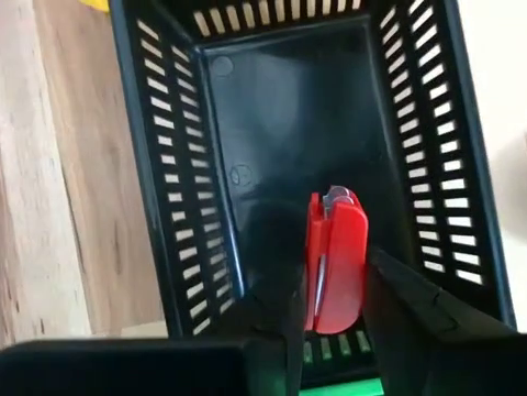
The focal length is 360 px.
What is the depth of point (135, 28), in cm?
12.0
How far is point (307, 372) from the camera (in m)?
0.155
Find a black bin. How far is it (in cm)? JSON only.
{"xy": [307, 165], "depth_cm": 16.8}
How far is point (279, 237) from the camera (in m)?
0.167
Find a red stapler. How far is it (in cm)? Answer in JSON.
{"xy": [336, 264], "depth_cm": 9.0}
